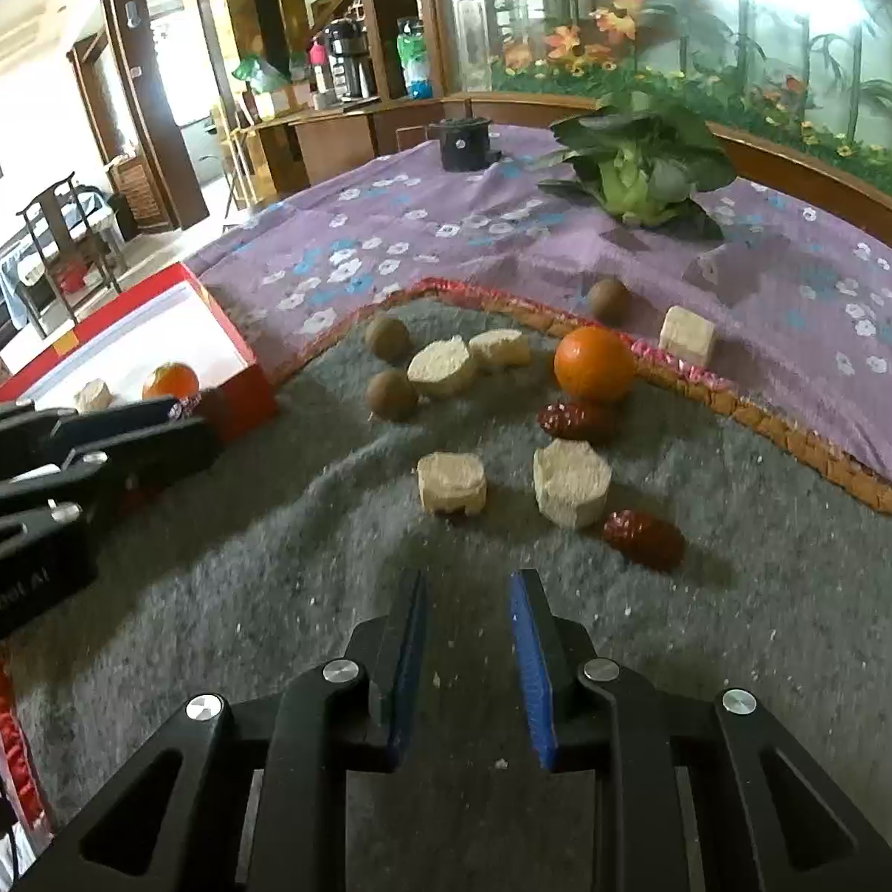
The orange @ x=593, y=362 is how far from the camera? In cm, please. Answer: about 18 cm
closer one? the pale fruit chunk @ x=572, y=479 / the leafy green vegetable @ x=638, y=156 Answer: the pale fruit chunk
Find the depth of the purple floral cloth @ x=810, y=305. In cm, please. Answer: about 25 cm
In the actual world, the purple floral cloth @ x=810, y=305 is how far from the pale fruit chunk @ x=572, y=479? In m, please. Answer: about 0.27 m
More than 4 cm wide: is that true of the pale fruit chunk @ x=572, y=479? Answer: no
